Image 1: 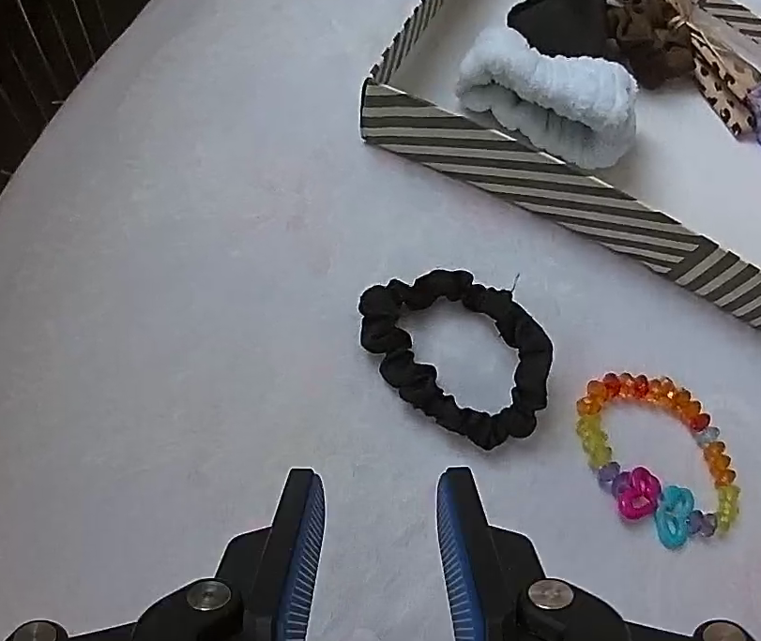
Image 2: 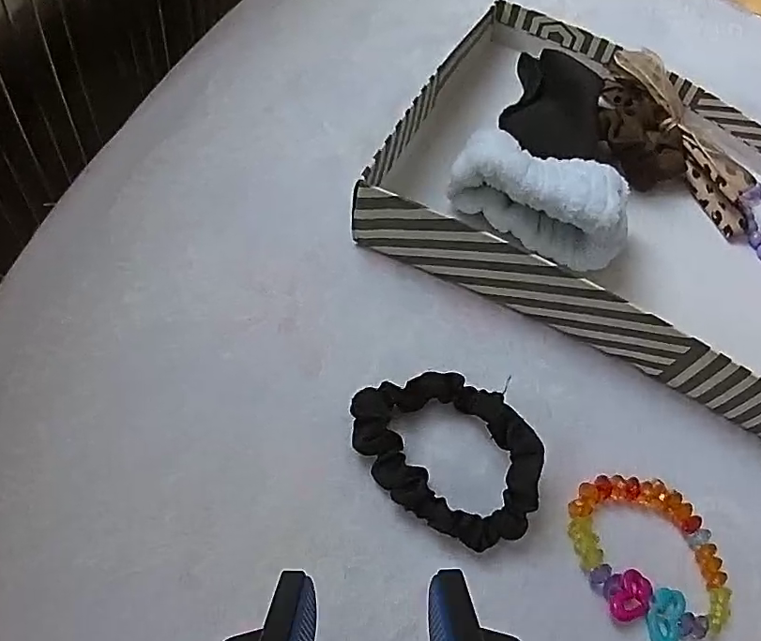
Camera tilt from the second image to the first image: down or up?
Down

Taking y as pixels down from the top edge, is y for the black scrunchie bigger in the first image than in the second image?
No

